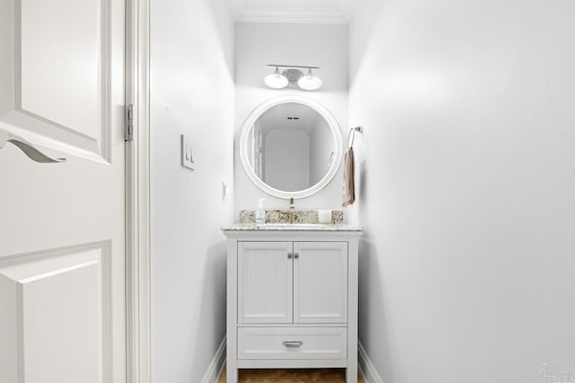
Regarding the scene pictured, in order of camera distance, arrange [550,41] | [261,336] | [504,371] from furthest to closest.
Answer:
[261,336] > [504,371] > [550,41]

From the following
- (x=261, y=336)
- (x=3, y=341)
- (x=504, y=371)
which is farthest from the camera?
(x=261, y=336)

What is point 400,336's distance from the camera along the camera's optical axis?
1270mm

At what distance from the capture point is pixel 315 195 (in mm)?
2415

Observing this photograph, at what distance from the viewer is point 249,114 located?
7.98 ft

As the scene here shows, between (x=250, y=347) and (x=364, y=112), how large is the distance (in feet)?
4.92

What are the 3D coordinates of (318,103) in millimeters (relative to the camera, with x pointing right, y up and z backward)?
(236, 680, -2427)

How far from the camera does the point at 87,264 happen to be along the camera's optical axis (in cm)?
66

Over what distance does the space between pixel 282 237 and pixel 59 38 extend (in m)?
1.34

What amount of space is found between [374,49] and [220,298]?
5.53ft

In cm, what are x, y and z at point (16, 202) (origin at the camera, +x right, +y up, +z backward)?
(-42, -2, -48)

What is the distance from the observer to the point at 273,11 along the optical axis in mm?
2349

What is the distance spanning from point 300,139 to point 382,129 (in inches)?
37.9

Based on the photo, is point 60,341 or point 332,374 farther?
point 332,374

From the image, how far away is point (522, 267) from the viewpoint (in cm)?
64

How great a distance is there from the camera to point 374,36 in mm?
1684

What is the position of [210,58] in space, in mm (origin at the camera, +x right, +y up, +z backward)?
(-399, 693, -1636)

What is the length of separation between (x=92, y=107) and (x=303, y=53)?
80.3 inches

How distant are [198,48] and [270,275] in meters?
1.19

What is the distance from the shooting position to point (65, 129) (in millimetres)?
593

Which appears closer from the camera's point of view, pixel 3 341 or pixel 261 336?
pixel 3 341

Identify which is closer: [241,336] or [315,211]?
[241,336]

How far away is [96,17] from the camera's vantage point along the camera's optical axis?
69 centimetres
